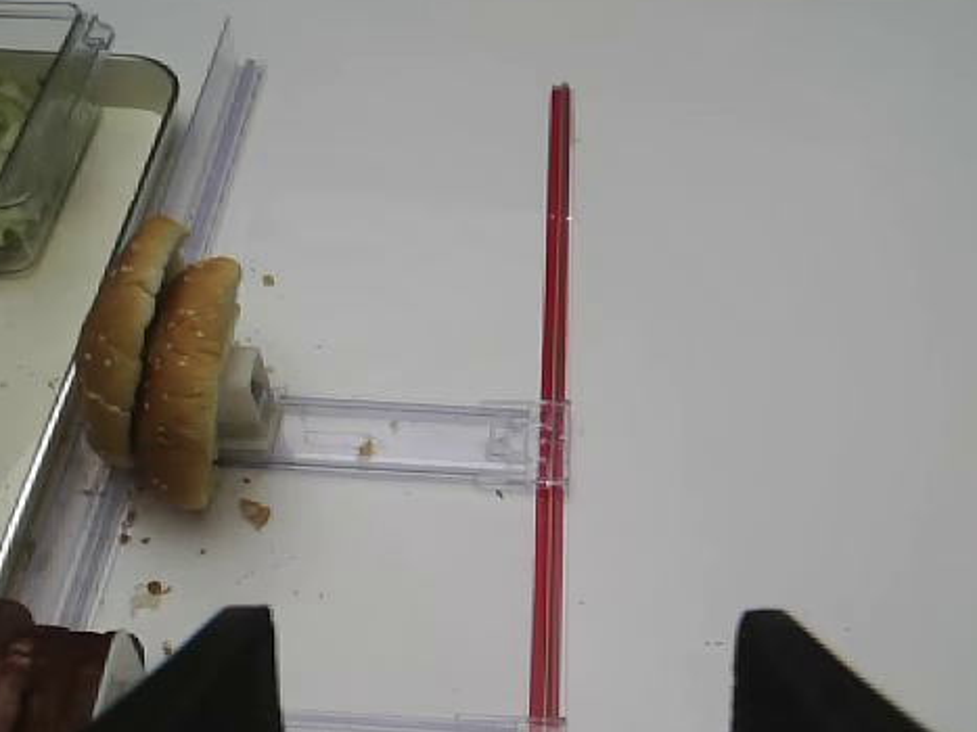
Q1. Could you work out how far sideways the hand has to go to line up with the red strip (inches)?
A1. 0.7 inches to the right

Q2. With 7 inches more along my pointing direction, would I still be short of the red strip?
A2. Yes

